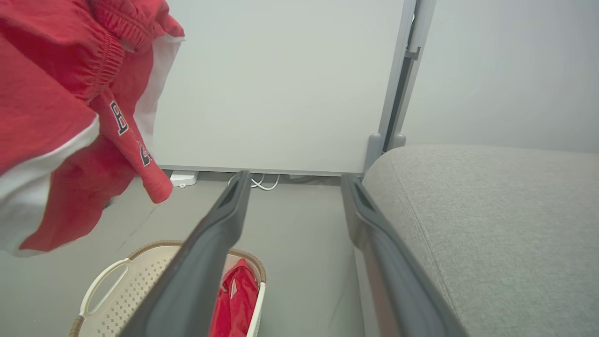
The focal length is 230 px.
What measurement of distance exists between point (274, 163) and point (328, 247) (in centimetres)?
34.9

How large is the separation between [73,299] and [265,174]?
2.173 ft

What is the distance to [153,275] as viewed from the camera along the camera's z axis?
0.50 meters

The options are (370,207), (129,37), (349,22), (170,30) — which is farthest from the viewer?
(349,22)

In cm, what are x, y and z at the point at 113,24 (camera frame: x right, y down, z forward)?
(-12.1, -9.3, 14.3)

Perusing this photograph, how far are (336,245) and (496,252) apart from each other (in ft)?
1.53

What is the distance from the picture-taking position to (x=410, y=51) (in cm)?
61.9

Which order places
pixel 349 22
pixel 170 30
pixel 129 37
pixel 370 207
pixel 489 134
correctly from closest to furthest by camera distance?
pixel 370 207, pixel 129 37, pixel 170 30, pixel 349 22, pixel 489 134

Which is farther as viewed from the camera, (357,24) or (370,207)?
(357,24)

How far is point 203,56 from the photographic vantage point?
0.65 metres

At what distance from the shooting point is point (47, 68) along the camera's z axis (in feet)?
0.38

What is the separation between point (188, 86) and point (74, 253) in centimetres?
59.2

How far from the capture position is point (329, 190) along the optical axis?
86.9 cm

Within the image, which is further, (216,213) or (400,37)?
(400,37)

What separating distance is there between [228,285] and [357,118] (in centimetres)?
57.8

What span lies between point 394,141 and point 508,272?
58.7 cm

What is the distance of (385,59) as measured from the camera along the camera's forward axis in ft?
2.07

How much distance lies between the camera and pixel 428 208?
11.95 inches

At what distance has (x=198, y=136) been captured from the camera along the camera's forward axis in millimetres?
798

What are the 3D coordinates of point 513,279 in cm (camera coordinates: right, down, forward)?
(20.4, 10.7, 20.5)

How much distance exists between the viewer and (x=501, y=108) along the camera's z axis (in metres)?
0.67

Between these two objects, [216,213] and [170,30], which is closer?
[216,213]

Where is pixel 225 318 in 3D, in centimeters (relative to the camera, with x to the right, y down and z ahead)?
(-13.4, 28.2, 41.8)
